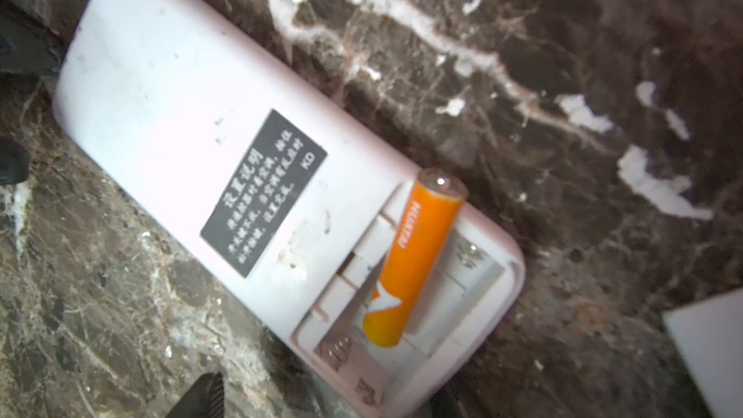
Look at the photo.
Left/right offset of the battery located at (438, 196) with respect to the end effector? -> Right: 0.023 m
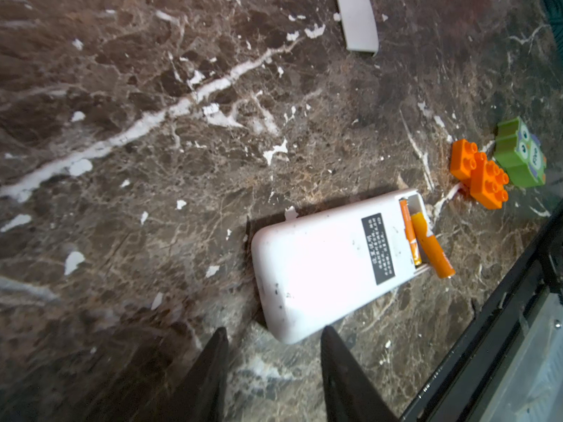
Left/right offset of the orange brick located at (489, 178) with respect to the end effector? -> Right: 0.196 m
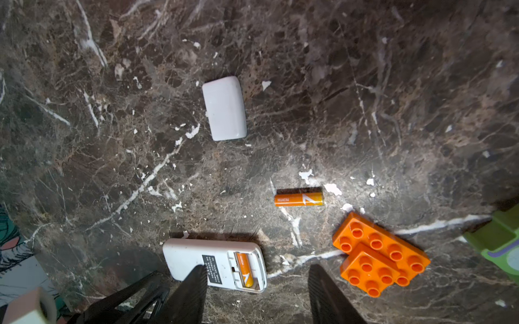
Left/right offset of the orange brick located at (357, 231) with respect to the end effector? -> Right: 0.084 m
